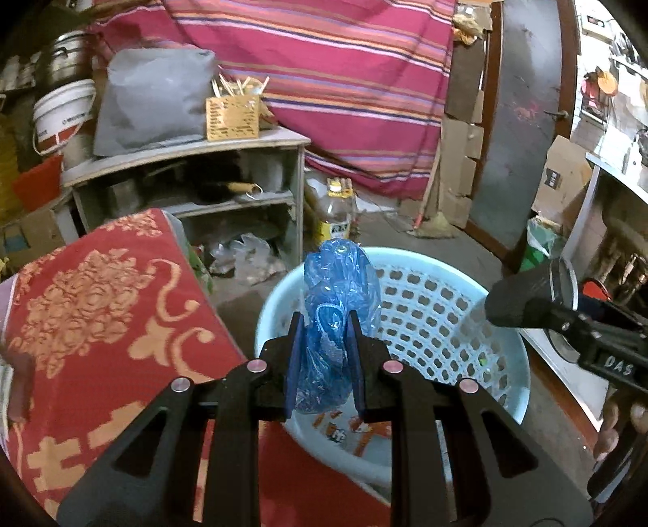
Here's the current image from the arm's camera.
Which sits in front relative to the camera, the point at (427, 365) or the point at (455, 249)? The point at (427, 365).
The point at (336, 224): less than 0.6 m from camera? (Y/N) N.
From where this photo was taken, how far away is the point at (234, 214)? Approximately 0.998 m.
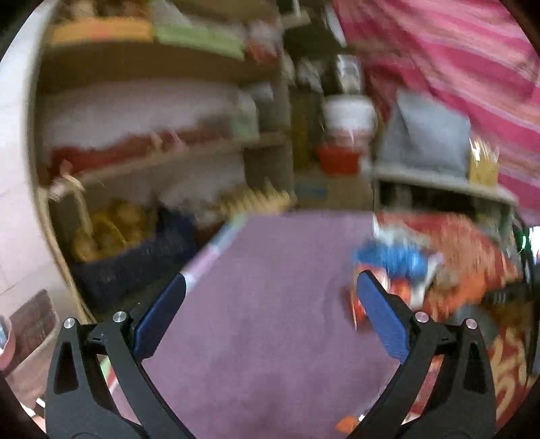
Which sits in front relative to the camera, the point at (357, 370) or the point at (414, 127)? The point at (357, 370).
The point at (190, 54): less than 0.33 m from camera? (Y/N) N.
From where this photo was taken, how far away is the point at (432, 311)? Approximately 0.208 m.
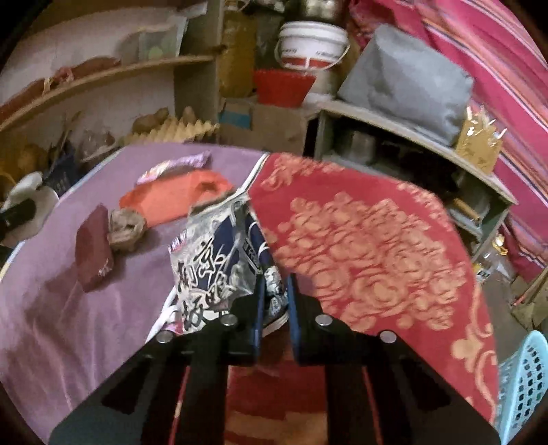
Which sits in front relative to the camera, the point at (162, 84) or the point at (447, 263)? The point at (447, 263).
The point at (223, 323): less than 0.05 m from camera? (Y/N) N.
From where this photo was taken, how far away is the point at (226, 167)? Approximately 0.310 m.
